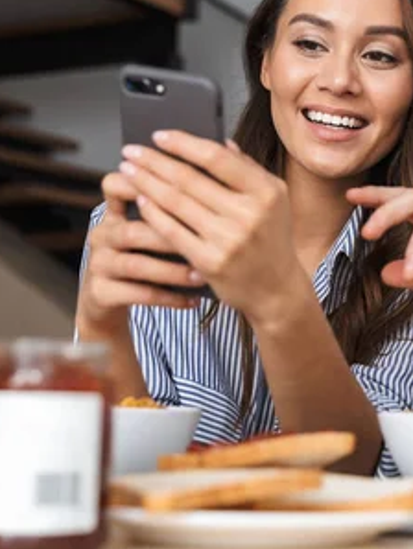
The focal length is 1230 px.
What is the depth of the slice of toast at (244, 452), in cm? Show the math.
Endpoints: (161, 456), (353, 452)
Real size ~ 13.2 cm
Apparent size = sqrt((353 - 161)**2 + (456 - 452)**2) = 192 px
Distance from the camera = focal length * real size / apparent size = 1230 * 13.2 / 192 = 84.6 cm
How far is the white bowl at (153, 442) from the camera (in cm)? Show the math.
Endpoints: (112, 424), (198, 424)
Real size ~ 6.7 cm
Apparent size = 198 - 112 = 86 px
Distance from the camera = focal length * real size / apparent size = 1230 * 6.7 / 86 = 95.8 cm
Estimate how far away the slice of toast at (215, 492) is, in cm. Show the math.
Endpoints: (108, 495), (321, 483)
Real size ~ 13.6 cm
Apparent size = sqrt((321 - 108)**2 + (495 - 483)**2) = 213 px
Distance from the camera = focal length * real size / apparent size = 1230 * 13.6 / 213 = 78.5 cm
